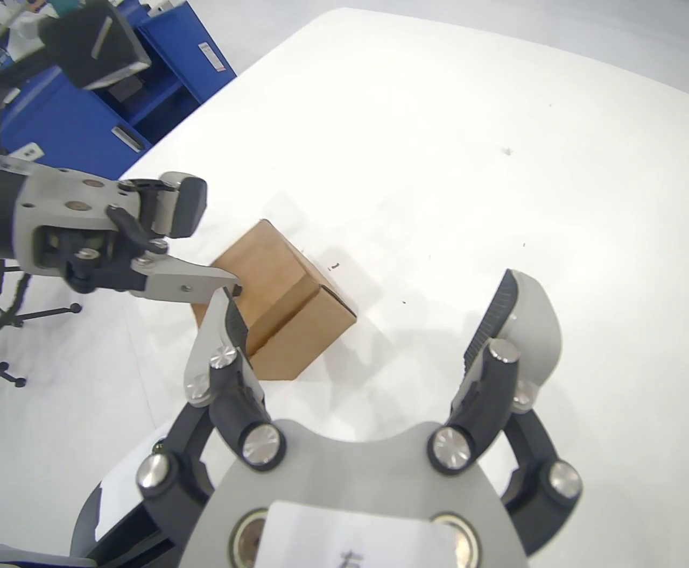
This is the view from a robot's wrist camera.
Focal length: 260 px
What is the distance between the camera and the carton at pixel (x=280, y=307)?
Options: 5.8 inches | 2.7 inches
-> 5.8 inches
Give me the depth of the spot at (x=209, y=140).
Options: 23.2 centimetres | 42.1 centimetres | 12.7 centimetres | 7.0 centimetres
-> 42.1 centimetres
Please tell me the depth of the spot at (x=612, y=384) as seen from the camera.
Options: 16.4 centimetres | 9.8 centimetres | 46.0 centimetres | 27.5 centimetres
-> 16.4 centimetres
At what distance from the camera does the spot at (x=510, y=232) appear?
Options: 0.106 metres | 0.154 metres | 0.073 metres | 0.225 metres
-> 0.225 metres
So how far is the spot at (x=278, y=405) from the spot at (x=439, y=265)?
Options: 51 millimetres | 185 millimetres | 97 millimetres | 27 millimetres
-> 185 millimetres
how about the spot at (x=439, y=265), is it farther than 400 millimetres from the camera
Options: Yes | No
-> No
